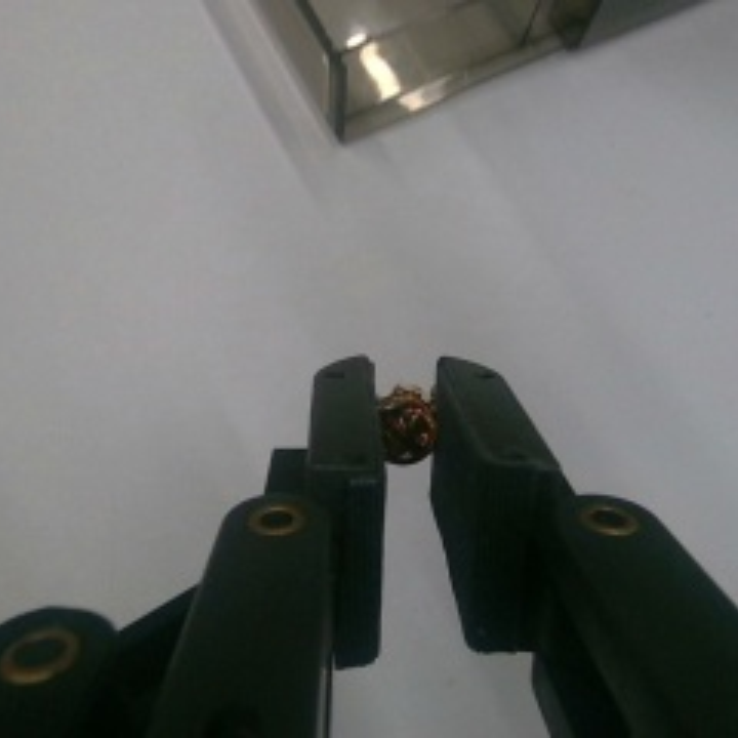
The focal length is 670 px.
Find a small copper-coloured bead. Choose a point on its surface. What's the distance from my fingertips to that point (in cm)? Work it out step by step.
Where the fingertips would meet: pixel (384, 407), depth ≈ 11.2 cm
Small copper-coloured bead: pixel (407, 413), depth ≈ 9.4 cm
Forward = object depth − fingertip depth = 9.4 − 11.2 = -1.8 cm
Right of the fingertips ≈ 0.2 cm
Down from the fingertips ≈ 0.0 cm
Total distance = √(forward² + right² + down²) = √((-1.8)² + 0.2² + 0.0²) = 1.8 cm
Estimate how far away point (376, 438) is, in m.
0.081
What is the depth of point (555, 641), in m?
0.072
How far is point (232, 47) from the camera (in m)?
0.201
